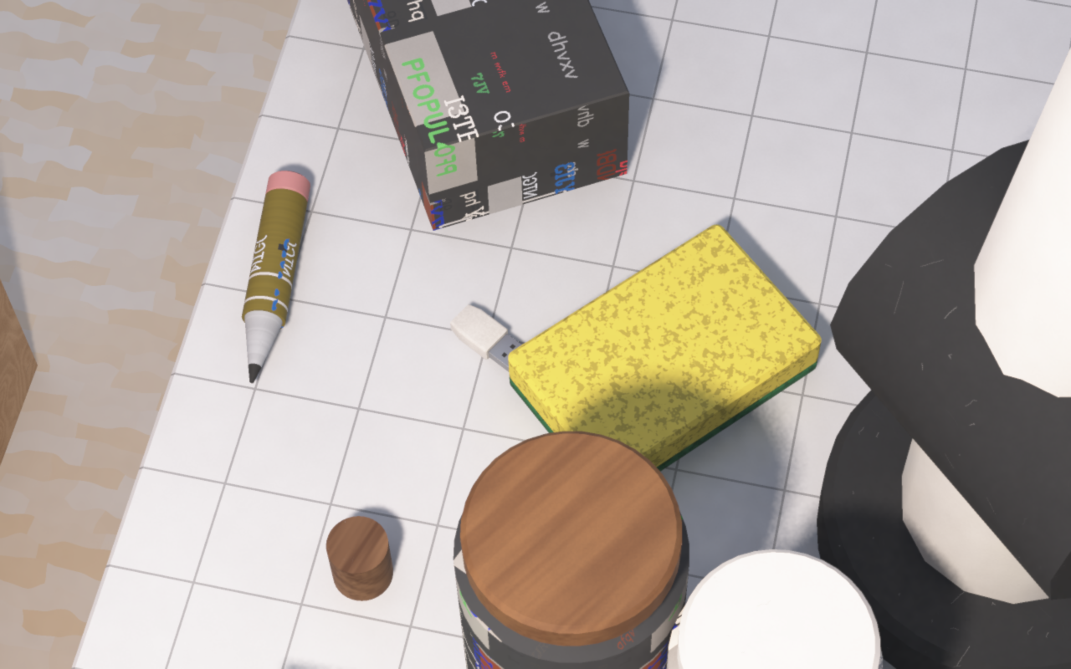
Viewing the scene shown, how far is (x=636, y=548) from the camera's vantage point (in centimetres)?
76.9

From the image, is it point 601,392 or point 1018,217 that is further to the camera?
point 601,392

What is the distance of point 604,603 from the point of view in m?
0.759

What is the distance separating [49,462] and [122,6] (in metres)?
0.415

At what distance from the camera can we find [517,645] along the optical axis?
0.772m

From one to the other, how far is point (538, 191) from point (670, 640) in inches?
11.03

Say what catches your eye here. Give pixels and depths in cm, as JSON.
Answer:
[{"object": "marker", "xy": [274, 264], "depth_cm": 97.6}, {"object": "sponge", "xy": [668, 352], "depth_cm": 94.5}]

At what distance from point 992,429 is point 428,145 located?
11.59 inches

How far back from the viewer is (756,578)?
773 millimetres

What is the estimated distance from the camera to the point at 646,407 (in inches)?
36.72

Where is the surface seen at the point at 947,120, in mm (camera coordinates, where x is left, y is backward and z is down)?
(-184, -1028, -96)

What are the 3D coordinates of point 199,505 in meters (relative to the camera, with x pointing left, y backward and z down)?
(0.138, -0.942, 0.070)

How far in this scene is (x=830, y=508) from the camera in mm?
900

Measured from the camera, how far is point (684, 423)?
0.929m

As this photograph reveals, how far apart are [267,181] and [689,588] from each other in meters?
0.266

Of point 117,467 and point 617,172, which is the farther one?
point 117,467

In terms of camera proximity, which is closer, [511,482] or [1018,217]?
[1018,217]

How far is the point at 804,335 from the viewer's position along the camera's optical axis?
94.8cm
